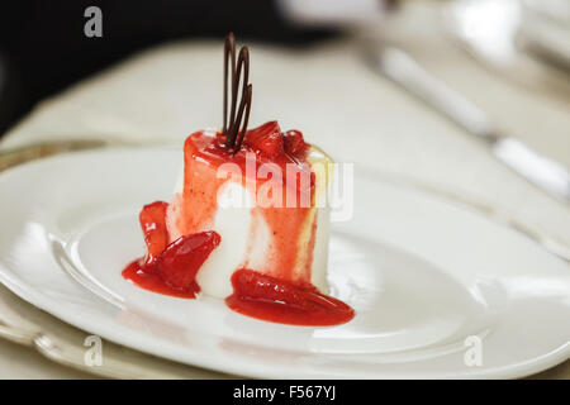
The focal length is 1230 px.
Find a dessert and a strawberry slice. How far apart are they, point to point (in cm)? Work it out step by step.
Dessert: at (245, 219), depth ≈ 45.1 cm
Strawberry slice: at (153, 229), depth ≈ 46.3 cm
Gap across the image ≈ 3.5 cm
Depth gap = 46.3 - 45.1 = 1.2 cm
Straight-line distance = √(gap across the image² + depth gap²) = √(3.5² + 1.2²) = 3.7 cm
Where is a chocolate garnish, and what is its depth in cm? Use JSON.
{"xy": [245, 94], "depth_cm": 45.0}
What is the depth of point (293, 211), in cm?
44.9
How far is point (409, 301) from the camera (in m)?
0.463
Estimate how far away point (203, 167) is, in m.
0.450
